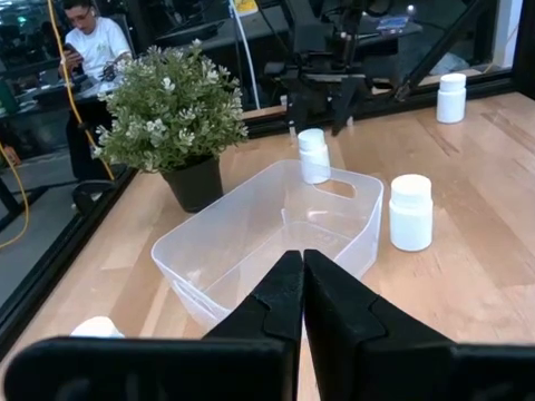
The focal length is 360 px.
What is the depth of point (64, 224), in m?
2.34
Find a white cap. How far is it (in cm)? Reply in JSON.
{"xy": [96, 328], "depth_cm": 27.1}
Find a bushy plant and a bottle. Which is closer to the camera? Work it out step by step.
Bushy plant: at (176, 99), depth ≈ 41.4 cm
Bottle: at (411, 187), depth ≈ 34.0 cm
Compare the depths: 34.0 < 41.4
Closer to the camera: bottle
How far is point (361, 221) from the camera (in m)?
0.38
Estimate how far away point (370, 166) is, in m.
0.53
